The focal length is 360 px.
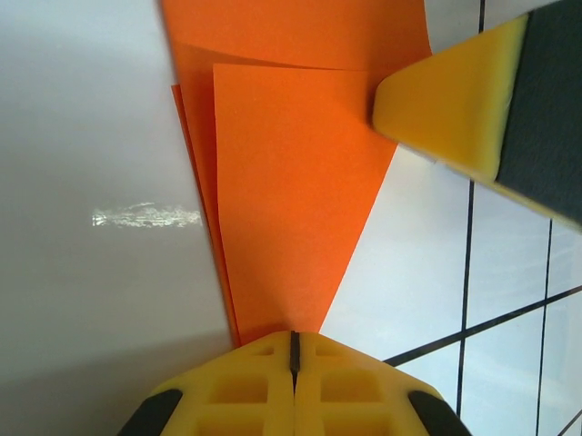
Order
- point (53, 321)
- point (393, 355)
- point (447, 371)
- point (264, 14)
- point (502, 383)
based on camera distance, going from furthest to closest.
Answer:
1. point (502, 383)
2. point (447, 371)
3. point (393, 355)
4. point (264, 14)
5. point (53, 321)

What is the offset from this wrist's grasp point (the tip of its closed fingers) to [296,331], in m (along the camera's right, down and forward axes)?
(0.000, -0.005, 0.002)

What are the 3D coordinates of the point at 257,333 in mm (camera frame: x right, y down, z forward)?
(-8, 28, 89)

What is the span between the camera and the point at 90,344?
0.221ft

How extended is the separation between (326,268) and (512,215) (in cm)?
12.9

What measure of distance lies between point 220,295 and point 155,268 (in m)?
0.02

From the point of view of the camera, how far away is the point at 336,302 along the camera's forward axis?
10.6 cm

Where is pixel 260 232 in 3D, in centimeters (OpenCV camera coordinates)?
(-0.7, 0.3, 8.6)

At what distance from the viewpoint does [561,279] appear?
22.9cm

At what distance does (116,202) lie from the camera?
69 millimetres

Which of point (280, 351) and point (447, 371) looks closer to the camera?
point (280, 351)

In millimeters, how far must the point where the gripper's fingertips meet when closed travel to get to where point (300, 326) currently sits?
6

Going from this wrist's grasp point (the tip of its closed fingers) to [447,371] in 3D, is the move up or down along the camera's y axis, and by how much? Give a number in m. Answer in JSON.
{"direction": "down", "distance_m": 0.029}

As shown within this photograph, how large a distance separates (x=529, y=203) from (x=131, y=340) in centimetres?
9.2

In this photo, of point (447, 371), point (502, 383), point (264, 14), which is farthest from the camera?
point (502, 383)

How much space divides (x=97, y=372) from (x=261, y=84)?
0.230 feet

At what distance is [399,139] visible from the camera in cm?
10.1

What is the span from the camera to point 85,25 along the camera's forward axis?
6.4cm

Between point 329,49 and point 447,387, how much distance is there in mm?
140

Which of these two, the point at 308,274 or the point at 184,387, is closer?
the point at 184,387

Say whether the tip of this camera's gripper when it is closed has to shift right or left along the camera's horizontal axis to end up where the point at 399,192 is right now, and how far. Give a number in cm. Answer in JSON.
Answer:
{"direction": "right", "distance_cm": 3.6}

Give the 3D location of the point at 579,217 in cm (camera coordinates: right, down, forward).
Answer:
(6.3, -0.1, 7.7)

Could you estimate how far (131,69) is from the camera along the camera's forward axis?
6.9 cm

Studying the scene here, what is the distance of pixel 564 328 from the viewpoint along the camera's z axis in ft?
0.79

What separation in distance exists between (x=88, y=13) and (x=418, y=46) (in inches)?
3.96

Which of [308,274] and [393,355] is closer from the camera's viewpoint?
[308,274]

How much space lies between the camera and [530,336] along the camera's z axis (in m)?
0.20
